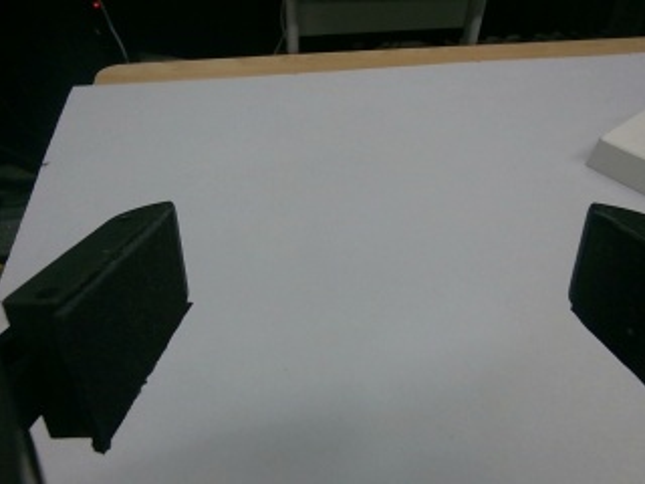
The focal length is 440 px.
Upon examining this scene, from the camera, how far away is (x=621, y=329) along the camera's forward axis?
79 mm

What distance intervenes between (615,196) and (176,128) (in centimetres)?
35.1

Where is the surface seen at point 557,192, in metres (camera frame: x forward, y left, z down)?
(0.310, -0.172, -0.036)

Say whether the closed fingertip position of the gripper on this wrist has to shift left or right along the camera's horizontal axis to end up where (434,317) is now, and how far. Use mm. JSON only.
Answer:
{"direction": "right", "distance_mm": 43}

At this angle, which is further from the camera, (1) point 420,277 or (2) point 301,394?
(1) point 420,277

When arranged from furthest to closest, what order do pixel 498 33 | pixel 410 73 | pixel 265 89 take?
pixel 498 33
pixel 410 73
pixel 265 89

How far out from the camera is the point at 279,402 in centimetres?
19.6

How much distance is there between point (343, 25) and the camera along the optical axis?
169.3cm

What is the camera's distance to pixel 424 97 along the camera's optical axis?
42.4 cm

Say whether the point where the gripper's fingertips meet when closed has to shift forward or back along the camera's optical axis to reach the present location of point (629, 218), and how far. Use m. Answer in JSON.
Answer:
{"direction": "back", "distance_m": 0.030}

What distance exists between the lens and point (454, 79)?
45.7 centimetres

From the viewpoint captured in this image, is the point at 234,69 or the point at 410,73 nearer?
the point at 410,73

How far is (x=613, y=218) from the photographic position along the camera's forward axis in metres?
0.08

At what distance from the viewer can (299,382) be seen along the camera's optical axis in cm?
20.3

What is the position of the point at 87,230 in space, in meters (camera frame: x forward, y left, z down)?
(0.282, 0.147, -0.007)

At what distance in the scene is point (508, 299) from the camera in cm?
23.8

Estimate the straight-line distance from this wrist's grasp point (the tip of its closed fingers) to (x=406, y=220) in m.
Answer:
0.18

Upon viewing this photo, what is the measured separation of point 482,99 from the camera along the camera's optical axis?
42.2 centimetres

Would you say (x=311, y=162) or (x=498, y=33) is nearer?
(x=311, y=162)

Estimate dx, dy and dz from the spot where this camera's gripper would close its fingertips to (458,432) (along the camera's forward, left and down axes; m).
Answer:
(0.074, -0.042, 0.080)

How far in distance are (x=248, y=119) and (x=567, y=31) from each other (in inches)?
106.89

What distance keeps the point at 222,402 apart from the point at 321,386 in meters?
0.04

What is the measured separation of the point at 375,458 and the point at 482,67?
1.467ft

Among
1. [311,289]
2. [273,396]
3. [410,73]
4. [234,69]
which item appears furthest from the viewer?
[234,69]

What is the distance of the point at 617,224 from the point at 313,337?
16.2 cm

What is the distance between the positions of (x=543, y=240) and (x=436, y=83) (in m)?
0.24

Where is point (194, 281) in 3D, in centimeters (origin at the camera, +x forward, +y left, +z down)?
(25.0, 7.1, 2.2)
